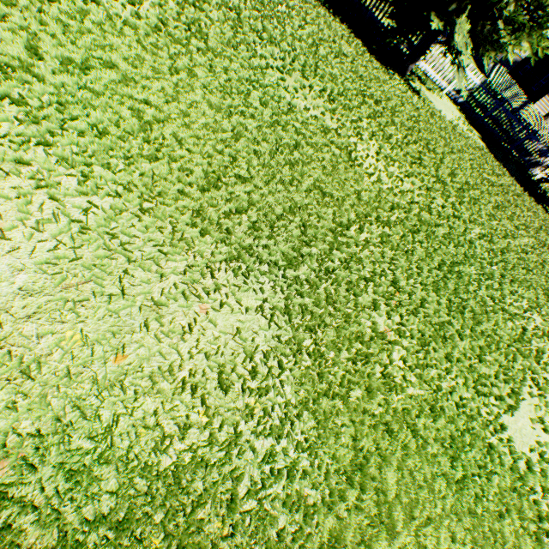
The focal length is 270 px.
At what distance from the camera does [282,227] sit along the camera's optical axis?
11.0 feet

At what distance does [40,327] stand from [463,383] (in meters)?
4.72

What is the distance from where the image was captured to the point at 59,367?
1.80m

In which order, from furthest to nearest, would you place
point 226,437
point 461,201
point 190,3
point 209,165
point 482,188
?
point 482,188, point 461,201, point 190,3, point 209,165, point 226,437

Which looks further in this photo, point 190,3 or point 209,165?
point 190,3

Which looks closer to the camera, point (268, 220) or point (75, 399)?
point (75, 399)

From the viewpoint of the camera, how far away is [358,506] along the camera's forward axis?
89.6 inches

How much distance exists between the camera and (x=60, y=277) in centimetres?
196

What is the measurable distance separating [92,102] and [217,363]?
2865 mm

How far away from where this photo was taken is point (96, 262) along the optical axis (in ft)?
7.20

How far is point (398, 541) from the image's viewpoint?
2318mm

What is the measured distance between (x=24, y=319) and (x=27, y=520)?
113 centimetres

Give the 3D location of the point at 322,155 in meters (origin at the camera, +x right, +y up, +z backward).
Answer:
(0.84, 2.05, -4.74)

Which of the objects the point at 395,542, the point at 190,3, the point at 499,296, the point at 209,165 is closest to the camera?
the point at 395,542

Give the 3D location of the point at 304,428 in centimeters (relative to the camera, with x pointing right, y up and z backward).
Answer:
(27, -136, -242)

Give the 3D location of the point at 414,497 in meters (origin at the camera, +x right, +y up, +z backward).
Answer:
(1.32, -2.11, -2.59)

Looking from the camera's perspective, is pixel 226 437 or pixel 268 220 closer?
pixel 226 437

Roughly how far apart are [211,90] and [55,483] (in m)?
4.49

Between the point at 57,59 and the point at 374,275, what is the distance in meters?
4.45

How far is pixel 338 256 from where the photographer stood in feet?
11.9

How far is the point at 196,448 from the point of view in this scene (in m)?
1.91

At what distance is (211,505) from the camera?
72.8 inches

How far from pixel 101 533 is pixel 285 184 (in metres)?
3.74
